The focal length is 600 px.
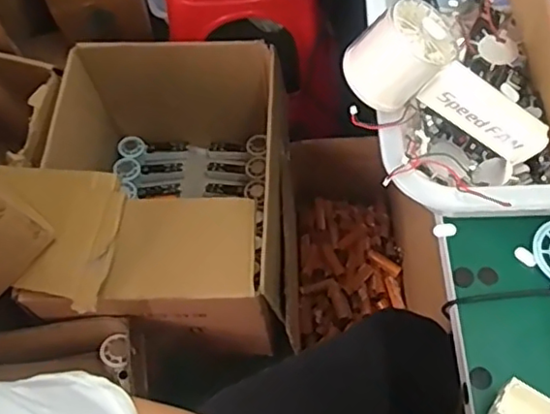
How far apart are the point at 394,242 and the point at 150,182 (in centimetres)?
54.7

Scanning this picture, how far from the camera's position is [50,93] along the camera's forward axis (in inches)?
42.91

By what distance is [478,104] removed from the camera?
0.420m

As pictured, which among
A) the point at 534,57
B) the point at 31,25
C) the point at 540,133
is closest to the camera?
the point at 540,133

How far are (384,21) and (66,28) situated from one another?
122.0 cm

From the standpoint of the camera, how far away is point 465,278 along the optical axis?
466 millimetres

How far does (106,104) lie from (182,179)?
22.9cm

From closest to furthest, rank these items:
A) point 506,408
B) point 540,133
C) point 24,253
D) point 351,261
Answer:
point 506,408, point 540,133, point 24,253, point 351,261

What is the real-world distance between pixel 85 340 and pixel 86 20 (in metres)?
0.809

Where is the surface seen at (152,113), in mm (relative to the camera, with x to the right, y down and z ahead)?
(-266, -202, 1319)

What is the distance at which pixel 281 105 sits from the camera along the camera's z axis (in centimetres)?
112.2

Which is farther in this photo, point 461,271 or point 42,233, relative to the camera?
point 42,233

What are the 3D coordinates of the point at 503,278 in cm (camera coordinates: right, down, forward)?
(17.7, 5.5, 46.2)

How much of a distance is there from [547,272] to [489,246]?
0.153ft

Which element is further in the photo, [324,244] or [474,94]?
[324,244]

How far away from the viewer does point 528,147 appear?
435 mm

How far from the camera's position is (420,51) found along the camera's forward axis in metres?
0.398

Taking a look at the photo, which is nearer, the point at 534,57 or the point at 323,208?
the point at 534,57

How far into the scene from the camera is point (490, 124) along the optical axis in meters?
0.428

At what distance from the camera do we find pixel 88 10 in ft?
4.670

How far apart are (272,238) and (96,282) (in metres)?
0.280

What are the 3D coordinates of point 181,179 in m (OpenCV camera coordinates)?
(-0.209, -0.061, 1.356)

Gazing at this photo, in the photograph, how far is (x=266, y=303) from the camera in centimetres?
92.9
